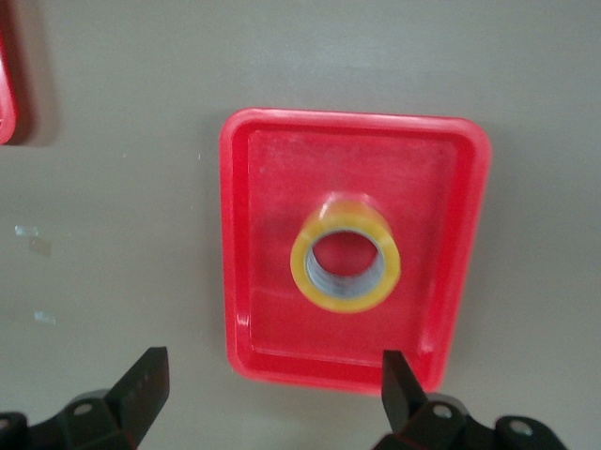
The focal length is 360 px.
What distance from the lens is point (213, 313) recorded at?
47.4 centimetres

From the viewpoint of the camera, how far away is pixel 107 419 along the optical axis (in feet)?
0.344

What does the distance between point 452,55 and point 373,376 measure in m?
0.374

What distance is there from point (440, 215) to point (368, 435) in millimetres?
336

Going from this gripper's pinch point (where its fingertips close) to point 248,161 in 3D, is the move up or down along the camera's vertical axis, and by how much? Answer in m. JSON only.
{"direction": "up", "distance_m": 0.131}

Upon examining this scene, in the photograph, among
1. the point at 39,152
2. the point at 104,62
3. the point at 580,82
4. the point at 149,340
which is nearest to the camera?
the point at 580,82

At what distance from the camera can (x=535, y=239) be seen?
392 mm

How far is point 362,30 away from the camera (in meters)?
0.345

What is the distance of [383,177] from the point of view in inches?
15.31

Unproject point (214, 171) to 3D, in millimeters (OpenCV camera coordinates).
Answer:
(-100, -63, 410)

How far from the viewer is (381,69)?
35.5cm

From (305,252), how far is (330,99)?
158 mm

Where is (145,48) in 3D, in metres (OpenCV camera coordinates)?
(-0.164, -0.186, 0.375)

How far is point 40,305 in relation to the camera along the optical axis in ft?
1.655

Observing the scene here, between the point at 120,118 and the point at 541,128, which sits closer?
the point at 541,128

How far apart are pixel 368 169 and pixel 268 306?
0.211 metres

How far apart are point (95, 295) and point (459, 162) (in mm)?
483

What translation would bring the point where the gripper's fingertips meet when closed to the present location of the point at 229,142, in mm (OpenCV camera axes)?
(-63, -144, 203)

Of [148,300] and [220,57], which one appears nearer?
[220,57]

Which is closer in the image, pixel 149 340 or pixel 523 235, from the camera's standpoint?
pixel 523 235

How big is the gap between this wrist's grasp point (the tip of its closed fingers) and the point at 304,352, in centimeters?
33.1

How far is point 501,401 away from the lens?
0.466 meters

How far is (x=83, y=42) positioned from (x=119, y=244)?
0.755 ft

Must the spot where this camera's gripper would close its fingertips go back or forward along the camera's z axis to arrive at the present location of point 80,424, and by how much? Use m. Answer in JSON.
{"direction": "back", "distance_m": 0.064}

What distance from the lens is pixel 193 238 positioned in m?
0.442

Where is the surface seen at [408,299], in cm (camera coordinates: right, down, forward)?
(12.6, 8.7, 43.3)

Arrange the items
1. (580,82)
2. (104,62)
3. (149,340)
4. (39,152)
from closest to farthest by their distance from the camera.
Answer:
1. (580,82)
2. (104,62)
3. (39,152)
4. (149,340)
